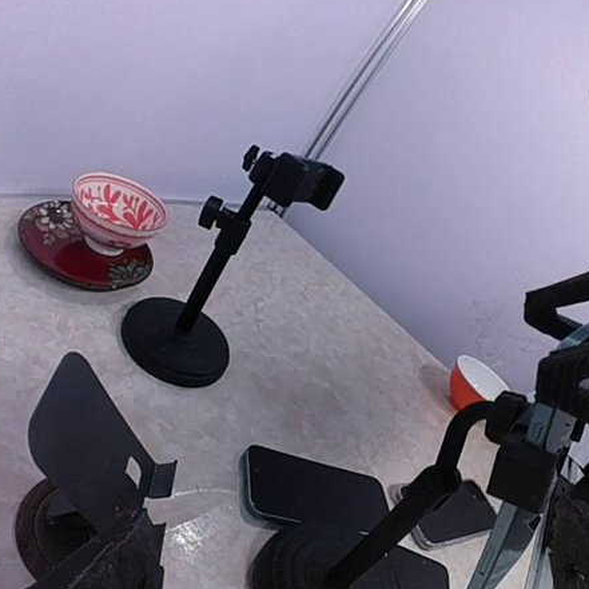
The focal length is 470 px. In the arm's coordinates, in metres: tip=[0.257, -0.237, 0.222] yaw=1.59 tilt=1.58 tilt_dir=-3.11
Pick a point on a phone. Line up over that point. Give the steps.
Phone: at (464, 517)
Going straight down, the gripper lands: below the picture
Gap right in the picture ≈ 0.276 m
Gap up in the picture ≈ 0.259 m
Picture right, in the arm's axes = (cos(yaw), sin(yaw)) = (cos(1.59), sin(1.59)) = (-0.019, 1.000)
Picture up, in the arm's axes = (-sin(yaw), cos(yaw)) = (-1.000, -0.019)
Move = gap right * picture right + gap up * picture up = 0.276 * (-0.019, 1.000) + 0.259 * (-1.000, -0.019) = (-0.264, 0.271) m
Target = tip + move = (0.257, -0.237) + (-0.264, 0.271) = (-0.007, 0.034) m
Distance to move = sqrt((-0.264)^2 + 0.271^2) = 0.378 m
Lined up before the move (within 0.02 m)? 0.378 >= 0.02, so no
